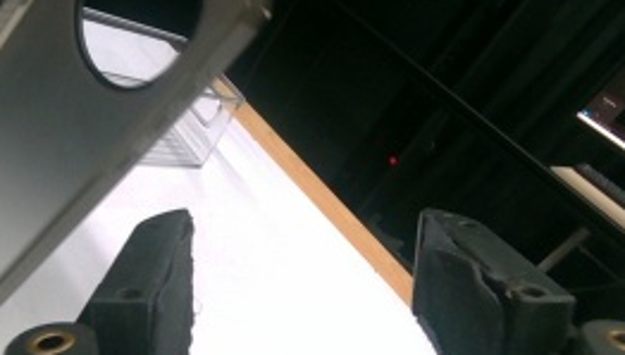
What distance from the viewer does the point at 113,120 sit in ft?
0.501

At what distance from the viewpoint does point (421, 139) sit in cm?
159.4

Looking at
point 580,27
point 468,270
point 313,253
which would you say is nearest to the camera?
point 468,270

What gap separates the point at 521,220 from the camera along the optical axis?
187.0 cm

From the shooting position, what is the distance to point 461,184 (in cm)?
192.7

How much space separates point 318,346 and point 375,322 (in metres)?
0.082

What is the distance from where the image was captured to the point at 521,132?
2008 mm

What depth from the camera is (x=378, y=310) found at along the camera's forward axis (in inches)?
17.08

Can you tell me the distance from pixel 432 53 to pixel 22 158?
1540mm

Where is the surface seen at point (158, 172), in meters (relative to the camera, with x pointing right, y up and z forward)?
(-0.125, 0.004, 0.410)

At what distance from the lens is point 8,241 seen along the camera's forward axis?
0.567 feet

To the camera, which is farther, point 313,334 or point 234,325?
point 313,334

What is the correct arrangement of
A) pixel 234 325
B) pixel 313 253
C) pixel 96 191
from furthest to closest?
1. pixel 313 253
2. pixel 234 325
3. pixel 96 191

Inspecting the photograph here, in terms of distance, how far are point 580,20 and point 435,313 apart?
2.076 m

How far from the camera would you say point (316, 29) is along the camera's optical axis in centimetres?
156.5

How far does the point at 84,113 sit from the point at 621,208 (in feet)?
4.822

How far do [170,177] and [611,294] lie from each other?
163.4 centimetres

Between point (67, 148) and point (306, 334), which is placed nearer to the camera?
point (67, 148)

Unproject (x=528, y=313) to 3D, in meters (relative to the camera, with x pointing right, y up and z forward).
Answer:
(0.029, -0.018, 0.072)

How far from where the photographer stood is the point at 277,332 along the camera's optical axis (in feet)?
1.112

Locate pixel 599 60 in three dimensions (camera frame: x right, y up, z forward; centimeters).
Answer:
(95.2, 38.5, 186.7)

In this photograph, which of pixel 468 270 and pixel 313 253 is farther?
pixel 313 253

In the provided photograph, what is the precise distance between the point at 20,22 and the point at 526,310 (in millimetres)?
177
